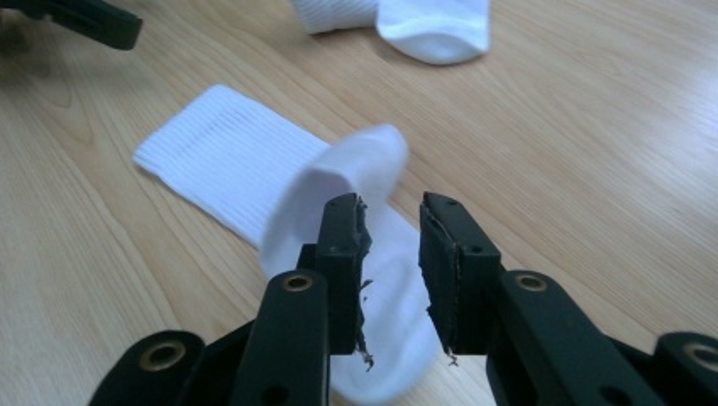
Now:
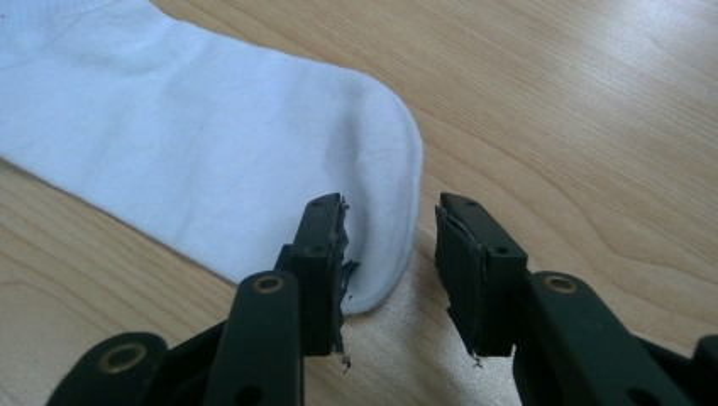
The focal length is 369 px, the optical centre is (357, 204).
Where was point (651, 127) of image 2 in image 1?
out of view
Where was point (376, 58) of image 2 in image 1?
[538, 224]
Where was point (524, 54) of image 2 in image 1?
[669, 237]
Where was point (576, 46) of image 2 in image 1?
out of view
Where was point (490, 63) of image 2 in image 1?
[638, 242]
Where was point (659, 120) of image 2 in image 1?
out of view
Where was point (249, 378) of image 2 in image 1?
on the gripper
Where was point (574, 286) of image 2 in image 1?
on the gripper
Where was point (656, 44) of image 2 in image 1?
out of view
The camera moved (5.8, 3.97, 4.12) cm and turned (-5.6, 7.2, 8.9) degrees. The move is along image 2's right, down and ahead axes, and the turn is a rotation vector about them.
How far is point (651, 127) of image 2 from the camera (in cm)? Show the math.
Same point in image 1: out of view, so can't triangulate
Depth ~ 14.0 cm
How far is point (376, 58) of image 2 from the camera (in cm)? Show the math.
Same point in image 1: (538, 224)
Lens distortion: small
Corrected for the turn = (538, 224) rotated by (5.6, -7.2, -8.9) degrees = (482, 164)
Disparity in x = 482 - 376 = 106 px
Pixels from centre = 482 - 357 = 125 px
Depth = (focal length * move right - pixels from centre * move ahead) / disparity = (369 * 5.8 - 125 * 4.12) / 106 = (2140.2 - 515) / 106 = 1625.2 / 106 = 15.3 cm
